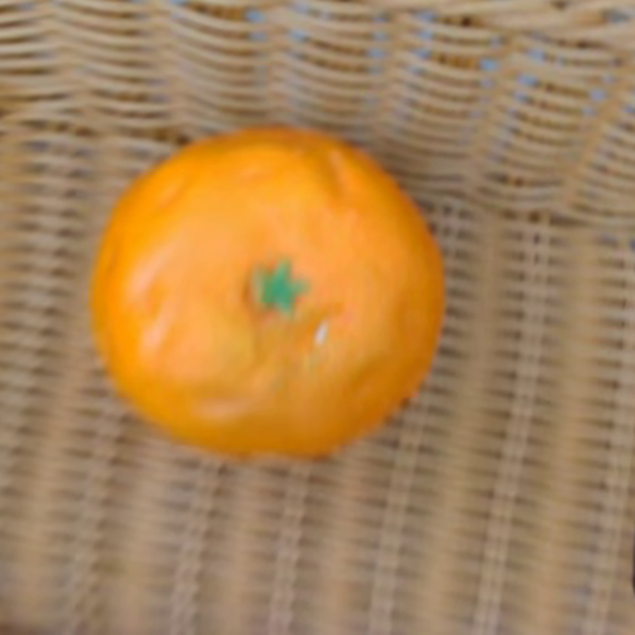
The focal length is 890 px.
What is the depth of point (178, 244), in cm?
17.6
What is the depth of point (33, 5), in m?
0.200
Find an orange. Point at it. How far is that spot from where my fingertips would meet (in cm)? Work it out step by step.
Where the fingertips would meet: at (298, 514), depth ~ 12.0 cm
Orange: at (267, 285), depth ~ 17.5 cm
Forward = object depth - fingertip depth = 17.5 - 12.0 = 5.5 cm
Right of the fingertips ~ -0.4 cm
Down from the fingertips ~ -3.1 cm
Distance = sqrt(forward**2 + right**2 + down**2) = sqrt(5.5**2 + (-0.4)**2 + (-3.1)**2) = 6.3 cm
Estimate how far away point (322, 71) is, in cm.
20.3
